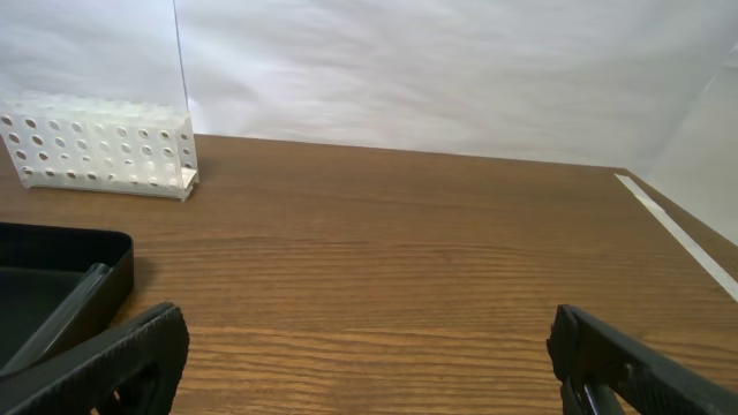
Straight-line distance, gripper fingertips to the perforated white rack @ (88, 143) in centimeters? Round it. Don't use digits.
forty-five centimetres
